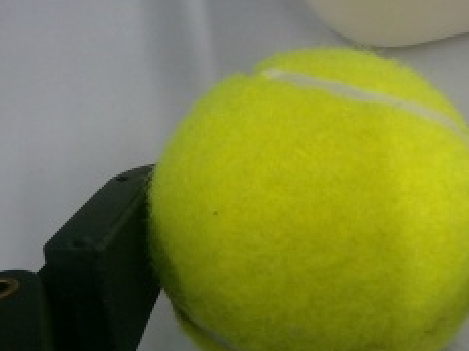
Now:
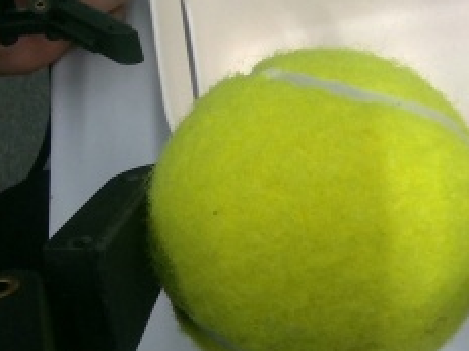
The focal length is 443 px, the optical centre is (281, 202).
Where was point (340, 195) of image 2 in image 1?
moved
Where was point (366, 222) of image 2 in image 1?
moved
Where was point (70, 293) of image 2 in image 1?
on the gripper
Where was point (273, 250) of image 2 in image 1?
moved
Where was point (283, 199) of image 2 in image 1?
moved
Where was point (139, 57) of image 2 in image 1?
out of view
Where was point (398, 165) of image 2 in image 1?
moved
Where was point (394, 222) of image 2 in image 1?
moved
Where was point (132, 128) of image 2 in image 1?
out of view
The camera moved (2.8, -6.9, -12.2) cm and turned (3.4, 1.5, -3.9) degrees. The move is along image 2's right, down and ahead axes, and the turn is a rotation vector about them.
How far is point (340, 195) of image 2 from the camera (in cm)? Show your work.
In image 1: it moved, so can't triangulate
Estimated depth ≈ 6.8 cm
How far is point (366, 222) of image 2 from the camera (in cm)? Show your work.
In image 1: it moved, so can't triangulate
Estimated depth ≈ 6.8 cm
